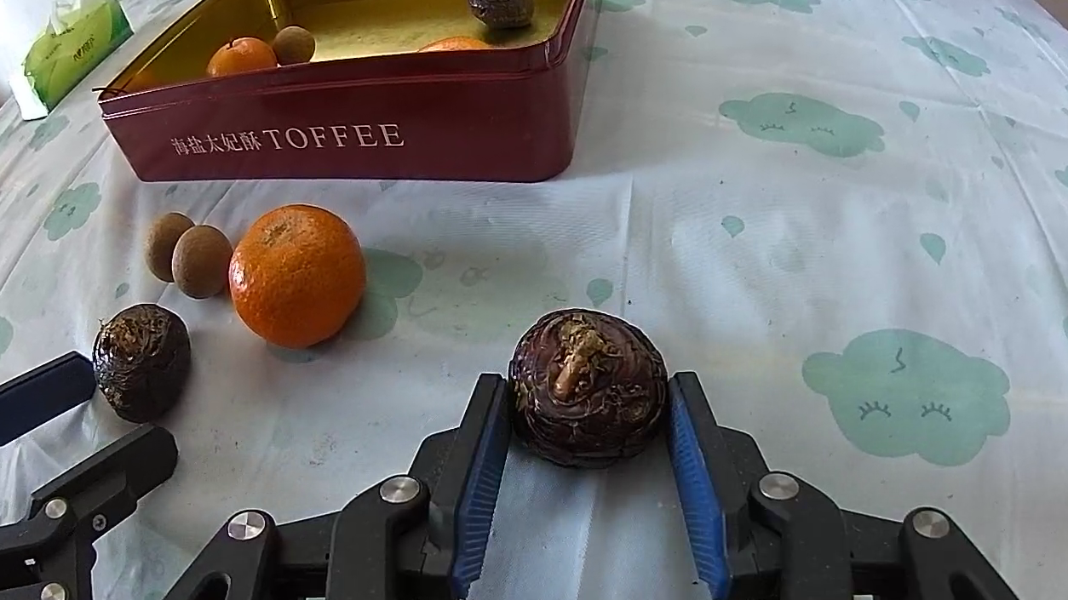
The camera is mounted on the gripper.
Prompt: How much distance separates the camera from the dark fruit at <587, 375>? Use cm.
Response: 10.8 centimeters

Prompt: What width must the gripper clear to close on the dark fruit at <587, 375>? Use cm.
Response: 3.4 centimeters

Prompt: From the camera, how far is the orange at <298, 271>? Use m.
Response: 0.123 meters

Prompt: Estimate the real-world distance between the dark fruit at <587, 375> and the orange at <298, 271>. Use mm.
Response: 80 millimeters

